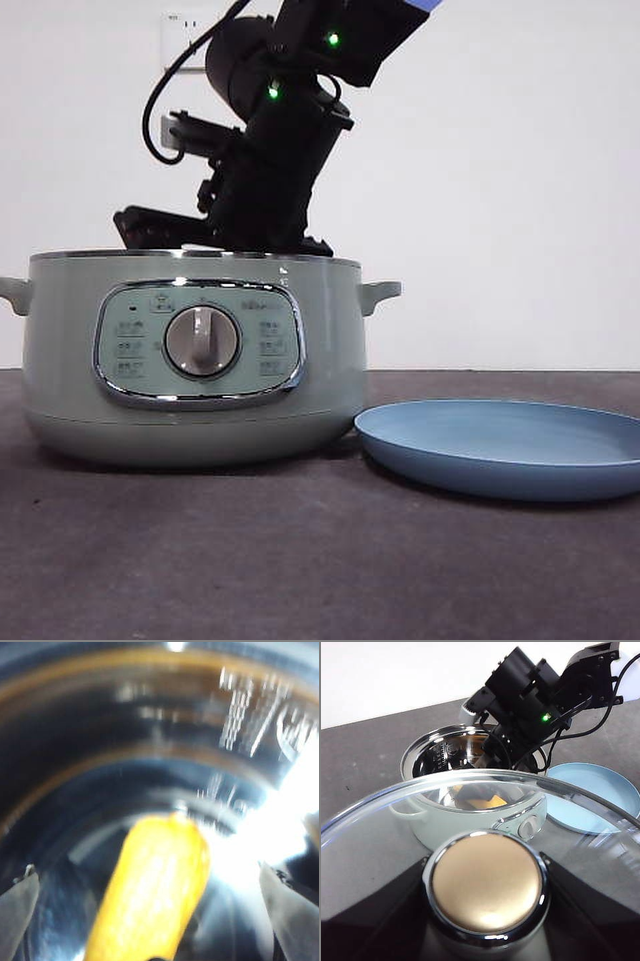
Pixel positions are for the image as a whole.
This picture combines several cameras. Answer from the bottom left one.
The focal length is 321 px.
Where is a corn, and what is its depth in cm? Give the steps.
Pixel: (156, 892)
Opposite edges: (105, 892), (190, 919)
Size in the image = √((190 - 105)² + (919 - 892)²) = 89 px
Real size ≈ 3.5 cm
Depth = focal length · real size / size in the image = 321 · 3.5 / 89 = 12.6 cm
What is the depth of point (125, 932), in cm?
11.9
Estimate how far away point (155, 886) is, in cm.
12.2
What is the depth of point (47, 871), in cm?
17.4
